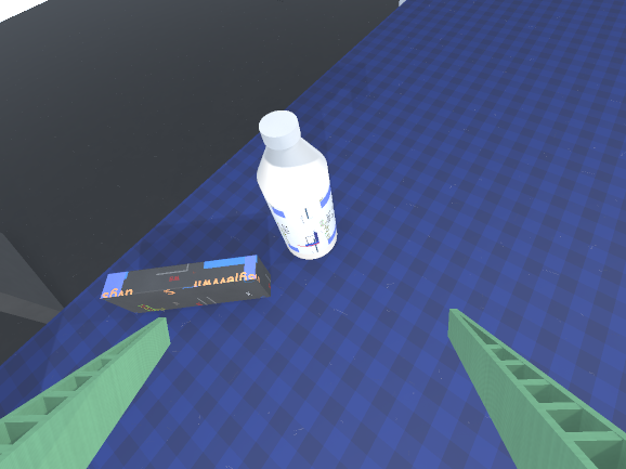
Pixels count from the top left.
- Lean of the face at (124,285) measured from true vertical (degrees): 90°
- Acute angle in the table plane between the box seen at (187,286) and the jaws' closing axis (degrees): 4°
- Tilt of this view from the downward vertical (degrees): 30°
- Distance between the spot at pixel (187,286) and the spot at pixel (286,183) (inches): 6 inches
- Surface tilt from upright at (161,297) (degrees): 0°
